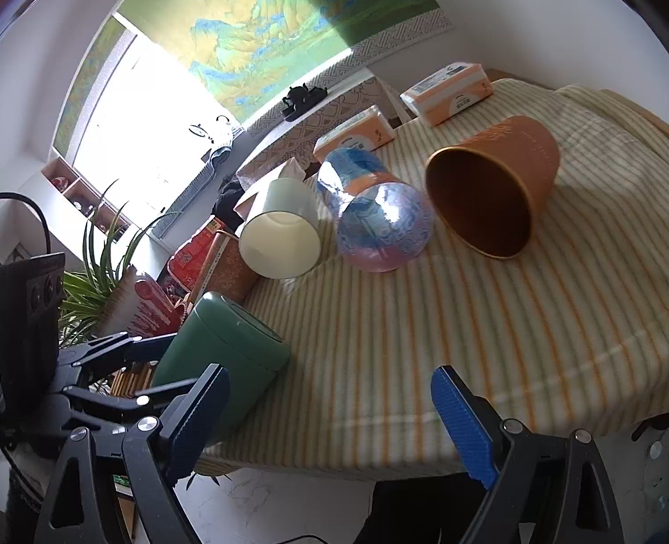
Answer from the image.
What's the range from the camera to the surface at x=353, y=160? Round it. approx. 21 cm
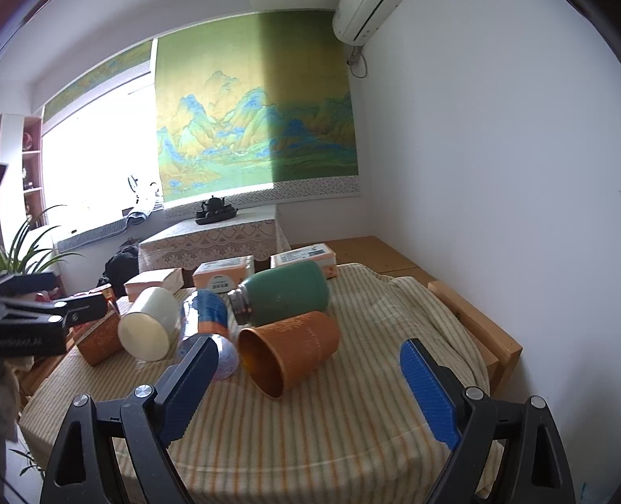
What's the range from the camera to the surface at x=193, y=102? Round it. approx. 144 cm
